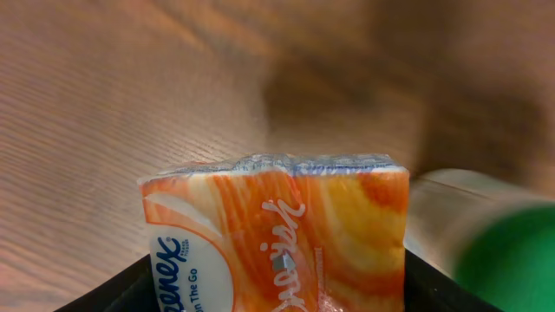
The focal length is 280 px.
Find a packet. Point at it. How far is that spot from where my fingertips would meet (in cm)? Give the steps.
Where the fingertips would meet: pixel (276, 256), depth: about 9.5 cm
Packet: pixel (276, 226), depth: about 6.4 cm
Forward = object depth - fingertip depth = 6.4 - 9.5 = -3.1 cm
Right of the fingertips: about 0.0 cm
Down from the fingertips: about -1.8 cm
Distance = sqrt(forward^2 + right^2 + down^2) = sqrt((-3.1)^2 + 0.0^2 + (-1.8)^2) = 3.6 cm
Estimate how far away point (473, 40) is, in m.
0.153
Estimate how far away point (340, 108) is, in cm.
16.1
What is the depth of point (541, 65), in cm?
15.4
